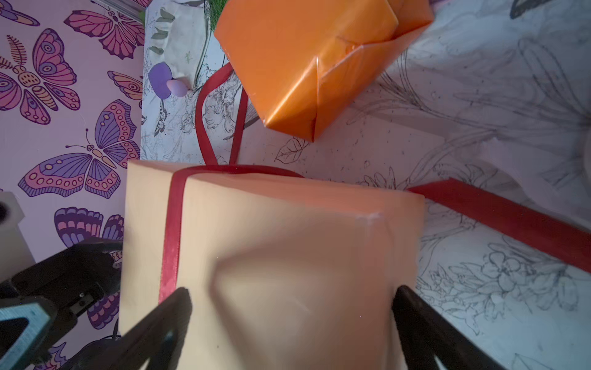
Guess how far the shiny red satin ribbon at (171, 252) is from the lens. (in cm)
approximately 13.6 centimeters

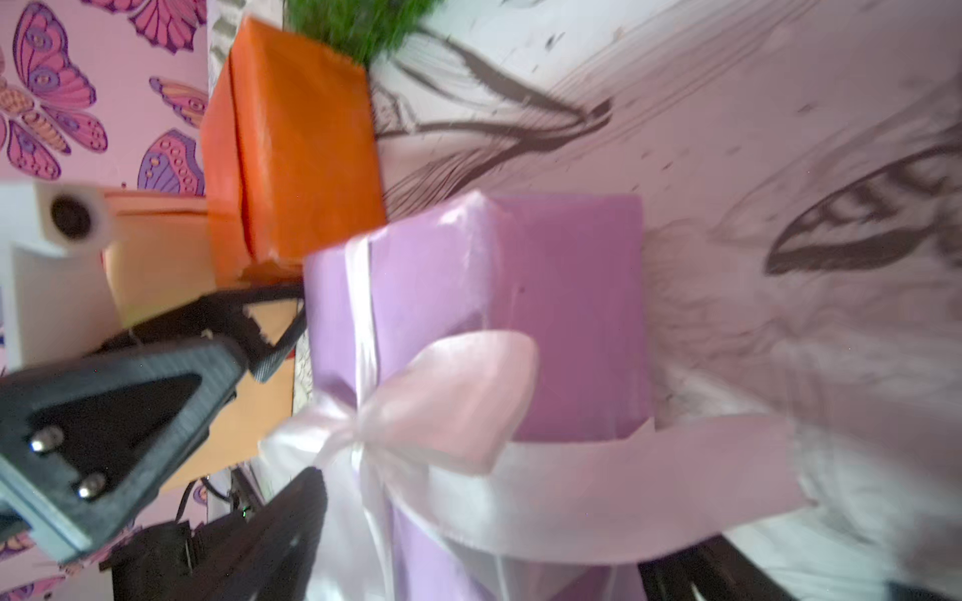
Guess how far the lilac box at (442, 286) is from the lens. (in cm)
approximately 9.5 centimeters

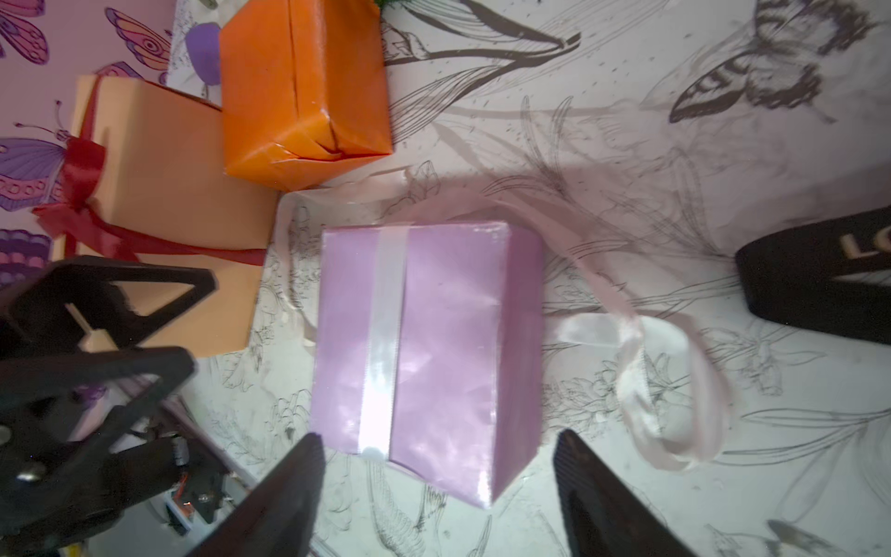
Guess how far the lilac gift box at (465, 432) is from the lens. (in cm)
approximately 15.6 centimeters

